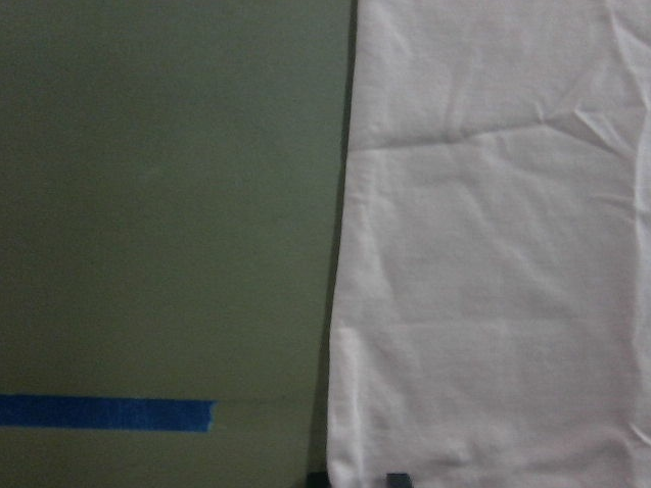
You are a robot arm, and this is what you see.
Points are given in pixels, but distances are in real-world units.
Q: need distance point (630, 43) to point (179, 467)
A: I'd say 8 inches.
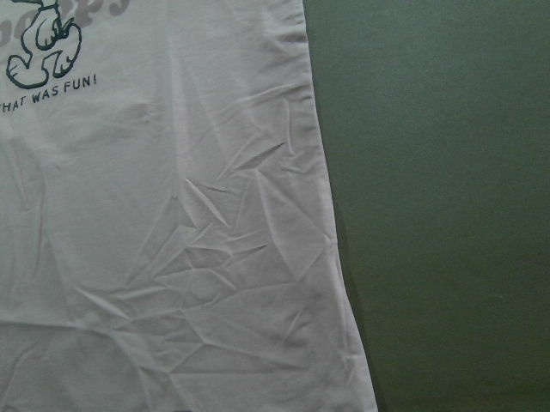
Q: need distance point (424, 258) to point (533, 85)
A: I'd say 5 inches.
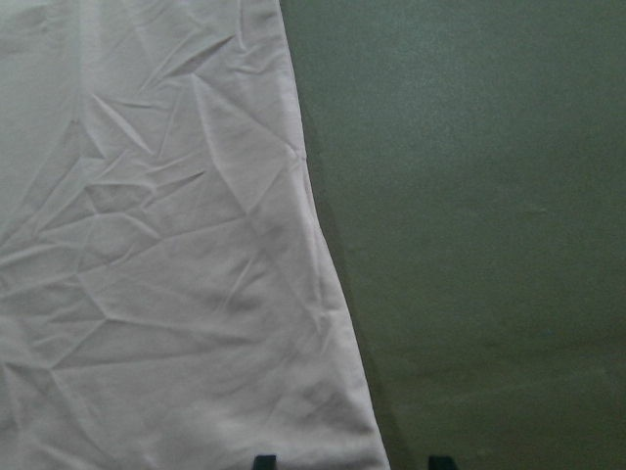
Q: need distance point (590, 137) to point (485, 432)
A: I'd say 5 inches.
